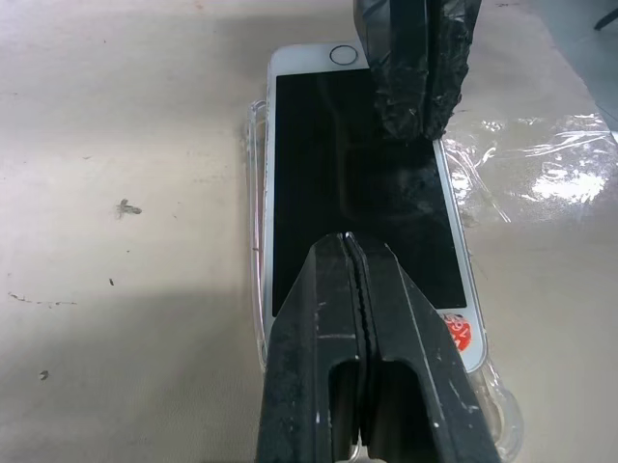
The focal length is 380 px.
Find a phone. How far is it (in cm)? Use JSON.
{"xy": [338, 176], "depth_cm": 11.6}
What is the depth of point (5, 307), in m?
0.099
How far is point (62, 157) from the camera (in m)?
0.124
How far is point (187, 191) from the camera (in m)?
0.119
